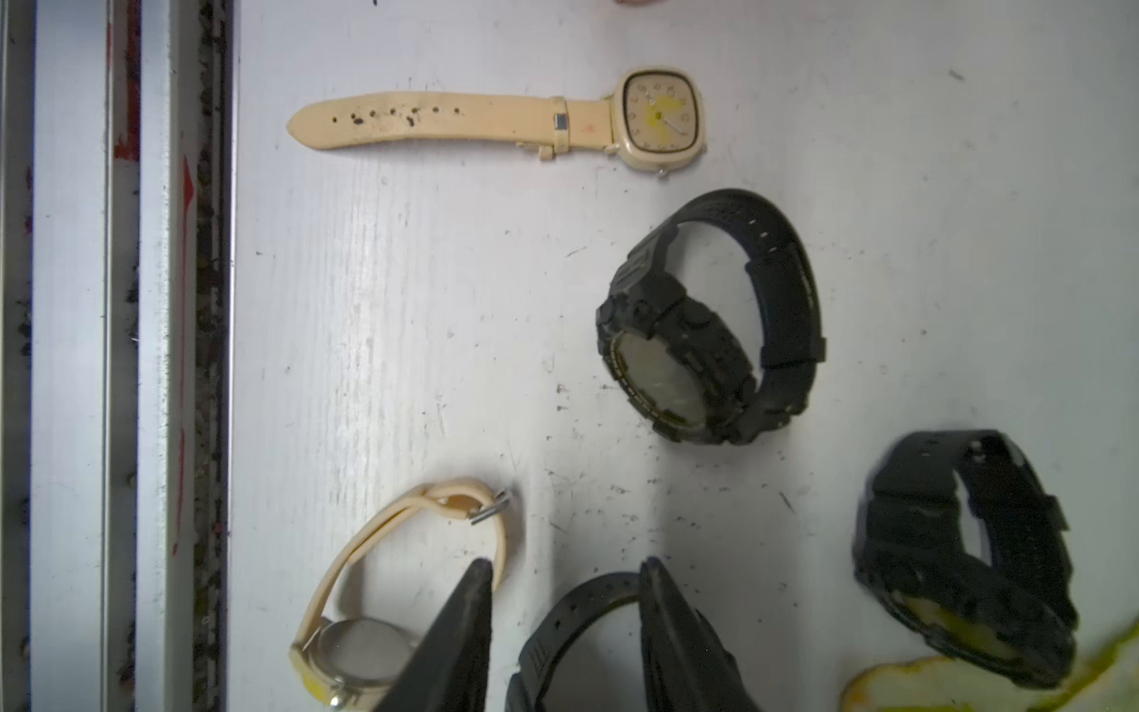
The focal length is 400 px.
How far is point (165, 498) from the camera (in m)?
0.132
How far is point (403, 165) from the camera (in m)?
0.144
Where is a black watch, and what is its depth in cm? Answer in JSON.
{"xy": [674, 357], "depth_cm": 11.0}
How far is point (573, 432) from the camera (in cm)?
15.1
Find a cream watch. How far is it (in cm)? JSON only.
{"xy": [642, 124], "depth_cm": 14.5}
